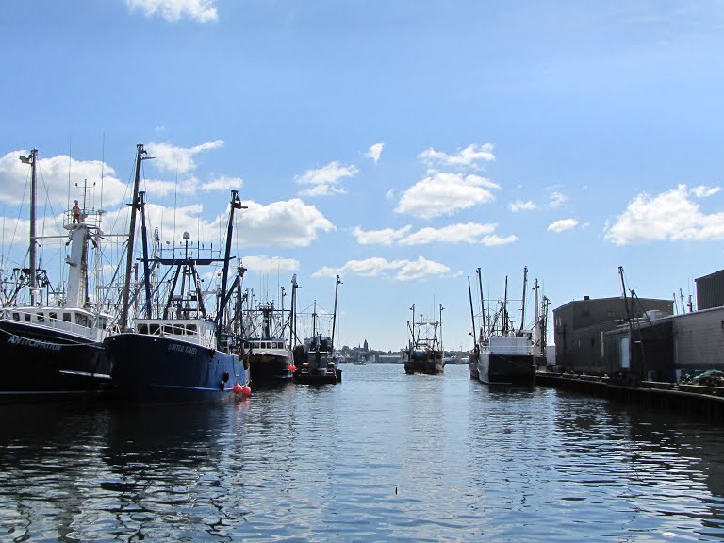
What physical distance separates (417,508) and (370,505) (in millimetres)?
1004

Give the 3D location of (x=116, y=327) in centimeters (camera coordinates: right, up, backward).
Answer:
(-1600, -365, -5306)

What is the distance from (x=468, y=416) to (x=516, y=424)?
222 inches

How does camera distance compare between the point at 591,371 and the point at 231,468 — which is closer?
the point at 231,468

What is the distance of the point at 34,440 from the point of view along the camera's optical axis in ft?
90.8

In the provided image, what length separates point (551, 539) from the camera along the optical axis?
14.9 metres

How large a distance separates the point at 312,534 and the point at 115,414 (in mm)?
26807

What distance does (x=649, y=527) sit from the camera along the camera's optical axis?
15845 millimetres

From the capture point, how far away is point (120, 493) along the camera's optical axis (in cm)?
1833

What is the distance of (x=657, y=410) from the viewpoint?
150ft

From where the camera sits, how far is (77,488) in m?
18.7

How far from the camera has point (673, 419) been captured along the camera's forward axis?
40.2m

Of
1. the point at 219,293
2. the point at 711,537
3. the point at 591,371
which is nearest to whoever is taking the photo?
the point at 711,537

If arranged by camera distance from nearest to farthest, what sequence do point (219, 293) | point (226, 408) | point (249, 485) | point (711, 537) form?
point (711, 537) → point (249, 485) → point (226, 408) → point (219, 293)

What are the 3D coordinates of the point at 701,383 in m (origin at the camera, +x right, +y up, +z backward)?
(17.64, -5.80, -43.22)

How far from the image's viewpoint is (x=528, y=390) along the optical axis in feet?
253

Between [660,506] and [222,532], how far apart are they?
9374mm

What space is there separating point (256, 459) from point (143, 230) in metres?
30.2

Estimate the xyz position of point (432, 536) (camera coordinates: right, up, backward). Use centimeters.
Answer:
(127, -482, -1496)

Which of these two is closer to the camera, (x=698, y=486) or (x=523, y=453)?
(x=698, y=486)

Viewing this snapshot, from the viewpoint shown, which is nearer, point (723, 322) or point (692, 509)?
point (692, 509)

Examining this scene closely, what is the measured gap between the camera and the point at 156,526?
15247 millimetres

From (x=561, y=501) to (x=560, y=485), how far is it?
237cm
